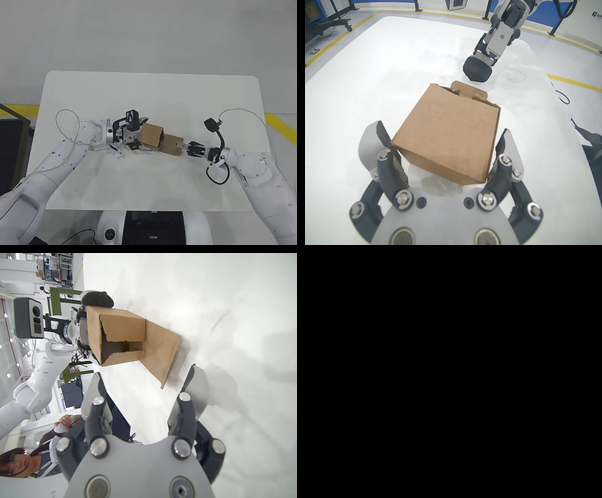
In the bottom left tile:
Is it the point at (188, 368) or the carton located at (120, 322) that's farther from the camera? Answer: carton located at (120, 322)
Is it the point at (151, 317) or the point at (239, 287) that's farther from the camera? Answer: point at (151, 317)
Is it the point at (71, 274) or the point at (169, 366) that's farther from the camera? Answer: point at (71, 274)
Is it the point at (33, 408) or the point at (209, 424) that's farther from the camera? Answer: point at (33, 408)
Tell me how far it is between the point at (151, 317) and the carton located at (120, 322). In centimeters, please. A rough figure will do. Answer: 5
